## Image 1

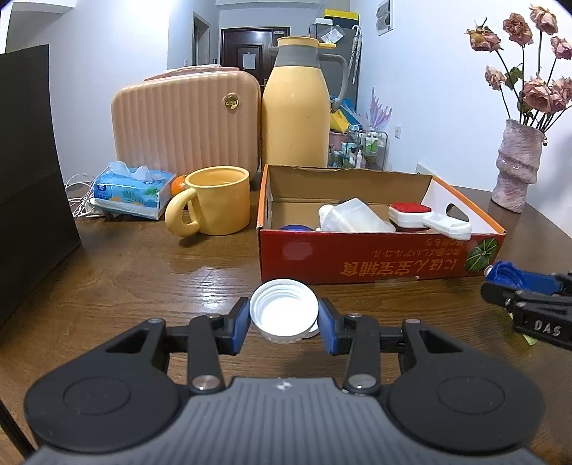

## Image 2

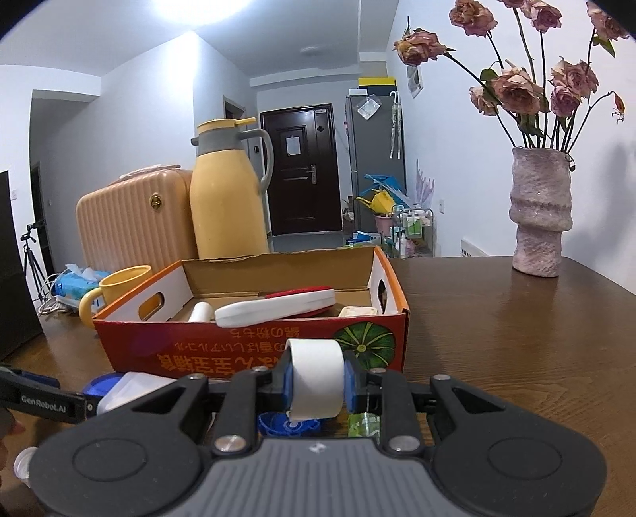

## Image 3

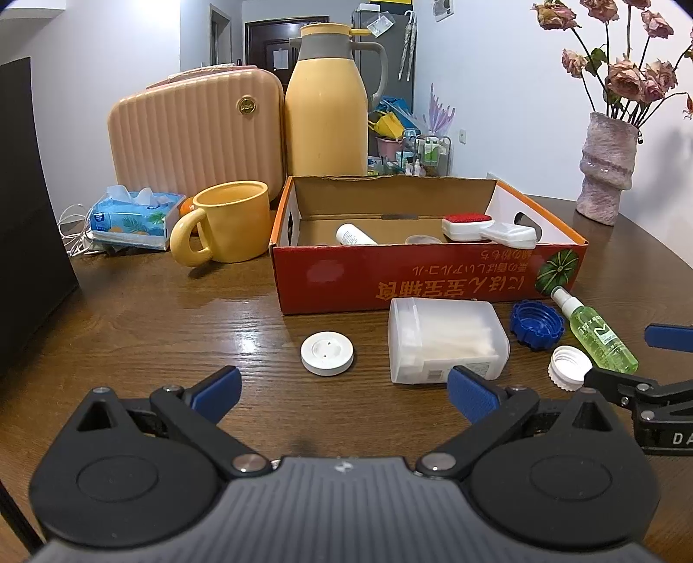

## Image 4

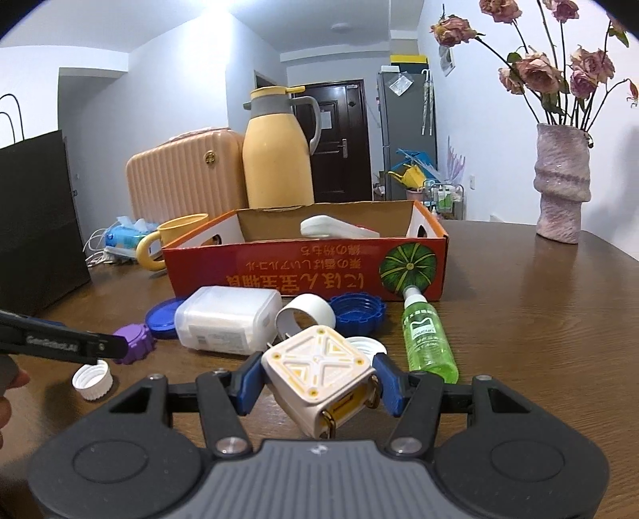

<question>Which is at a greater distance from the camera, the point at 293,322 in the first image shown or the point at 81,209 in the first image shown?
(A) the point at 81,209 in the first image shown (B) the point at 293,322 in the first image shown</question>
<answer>A</answer>
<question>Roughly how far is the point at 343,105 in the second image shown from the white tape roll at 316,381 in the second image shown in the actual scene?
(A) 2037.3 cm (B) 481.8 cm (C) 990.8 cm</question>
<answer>B</answer>
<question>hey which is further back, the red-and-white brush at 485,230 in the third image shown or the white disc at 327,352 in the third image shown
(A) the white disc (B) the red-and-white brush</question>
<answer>B</answer>
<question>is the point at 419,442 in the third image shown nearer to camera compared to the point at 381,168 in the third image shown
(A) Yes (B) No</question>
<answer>A</answer>
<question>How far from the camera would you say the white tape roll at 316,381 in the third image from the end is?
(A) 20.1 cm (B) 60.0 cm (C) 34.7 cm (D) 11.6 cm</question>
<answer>D</answer>
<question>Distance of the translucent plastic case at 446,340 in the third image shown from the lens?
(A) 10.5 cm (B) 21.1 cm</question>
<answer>B</answer>
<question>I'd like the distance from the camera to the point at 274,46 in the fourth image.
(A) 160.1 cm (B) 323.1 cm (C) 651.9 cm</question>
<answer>B</answer>
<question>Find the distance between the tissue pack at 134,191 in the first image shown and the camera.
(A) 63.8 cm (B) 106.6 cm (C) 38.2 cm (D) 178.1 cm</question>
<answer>C</answer>
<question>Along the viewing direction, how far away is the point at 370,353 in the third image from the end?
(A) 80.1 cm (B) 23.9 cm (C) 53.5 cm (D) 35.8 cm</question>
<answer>B</answer>
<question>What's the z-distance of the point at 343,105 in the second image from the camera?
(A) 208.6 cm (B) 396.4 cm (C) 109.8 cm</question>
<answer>B</answer>
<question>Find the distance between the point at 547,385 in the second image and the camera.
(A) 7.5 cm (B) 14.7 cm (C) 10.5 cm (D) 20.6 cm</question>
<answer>D</answer>
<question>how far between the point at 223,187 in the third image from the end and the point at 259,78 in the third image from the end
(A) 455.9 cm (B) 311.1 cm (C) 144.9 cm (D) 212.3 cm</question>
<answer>A</answer>
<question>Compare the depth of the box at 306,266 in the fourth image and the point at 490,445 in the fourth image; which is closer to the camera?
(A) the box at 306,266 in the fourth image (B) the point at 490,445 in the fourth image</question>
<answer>B</answer>
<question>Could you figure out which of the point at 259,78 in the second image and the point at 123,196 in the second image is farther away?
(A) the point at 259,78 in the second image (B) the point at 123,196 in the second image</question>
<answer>A</answer>
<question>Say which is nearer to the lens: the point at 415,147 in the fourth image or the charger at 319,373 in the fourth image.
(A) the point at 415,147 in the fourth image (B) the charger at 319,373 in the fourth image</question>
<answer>B</answer>
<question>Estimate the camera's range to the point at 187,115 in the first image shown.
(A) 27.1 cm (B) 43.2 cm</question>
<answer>B</answer>
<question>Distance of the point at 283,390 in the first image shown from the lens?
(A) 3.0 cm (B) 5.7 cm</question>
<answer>B</answer>
